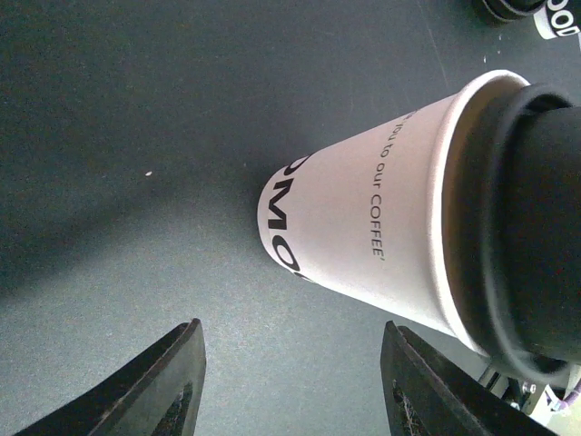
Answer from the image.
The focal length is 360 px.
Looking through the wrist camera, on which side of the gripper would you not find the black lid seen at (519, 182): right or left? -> left
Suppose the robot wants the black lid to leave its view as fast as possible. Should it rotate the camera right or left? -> left
